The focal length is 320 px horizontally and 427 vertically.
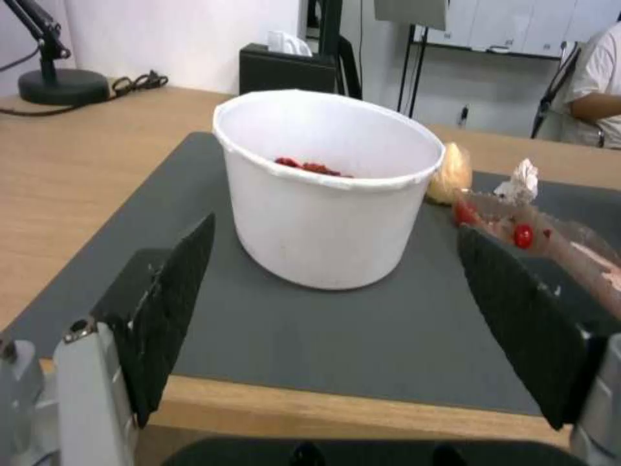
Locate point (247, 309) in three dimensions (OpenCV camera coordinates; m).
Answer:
(-0.054, 0.050, 0.273)

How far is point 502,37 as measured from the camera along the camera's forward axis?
8.380ft

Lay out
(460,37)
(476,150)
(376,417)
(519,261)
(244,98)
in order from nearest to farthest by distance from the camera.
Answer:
(519,261) → (376,417) → (244,98) → (476,150) → (460,37)

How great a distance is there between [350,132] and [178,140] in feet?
0.99

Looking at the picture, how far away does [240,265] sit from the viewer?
1.035ft

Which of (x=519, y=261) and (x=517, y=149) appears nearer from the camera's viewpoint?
(x=519, y=261)

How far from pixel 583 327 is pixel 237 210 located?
0.28 m

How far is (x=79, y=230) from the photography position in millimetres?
328

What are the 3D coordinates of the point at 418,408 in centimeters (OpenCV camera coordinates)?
(7.8, 9.5, 22.4)

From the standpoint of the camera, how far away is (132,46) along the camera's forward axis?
76.5cm

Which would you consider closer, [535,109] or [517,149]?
[517,149]

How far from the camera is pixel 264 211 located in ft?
0.91

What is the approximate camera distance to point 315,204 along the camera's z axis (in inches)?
10.04

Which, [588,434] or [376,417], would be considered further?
[376,417]

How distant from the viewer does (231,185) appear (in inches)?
11.95

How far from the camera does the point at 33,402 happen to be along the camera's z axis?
7.0 centimetres

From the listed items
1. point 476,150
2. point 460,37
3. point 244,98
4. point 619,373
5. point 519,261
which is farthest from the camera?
point 460,37

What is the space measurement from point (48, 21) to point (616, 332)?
32.63 inches

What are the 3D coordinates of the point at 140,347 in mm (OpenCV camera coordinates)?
(-42, 22, 78)

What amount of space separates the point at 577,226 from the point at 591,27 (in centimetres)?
308.6

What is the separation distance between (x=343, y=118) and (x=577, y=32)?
3198 mm

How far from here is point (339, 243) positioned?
0.897 ft

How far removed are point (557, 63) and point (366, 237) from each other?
11.132 ft
